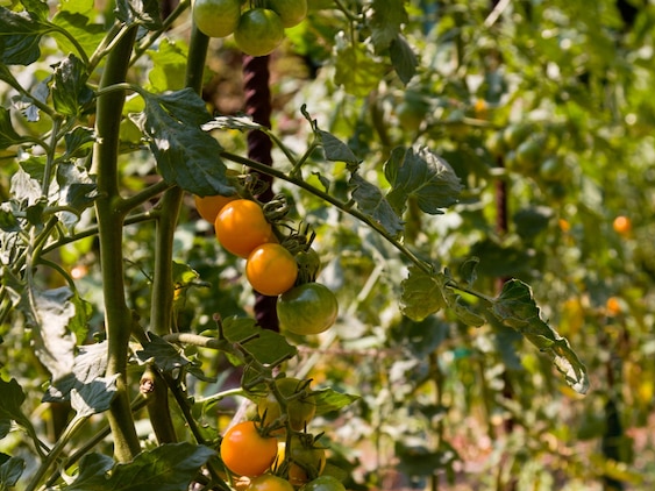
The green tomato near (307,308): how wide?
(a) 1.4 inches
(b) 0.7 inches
(a)
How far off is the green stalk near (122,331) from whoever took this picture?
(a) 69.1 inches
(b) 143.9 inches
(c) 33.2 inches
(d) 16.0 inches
(c)
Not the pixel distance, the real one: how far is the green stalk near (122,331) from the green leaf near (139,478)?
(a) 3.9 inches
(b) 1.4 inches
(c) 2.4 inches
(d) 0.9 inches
(a)
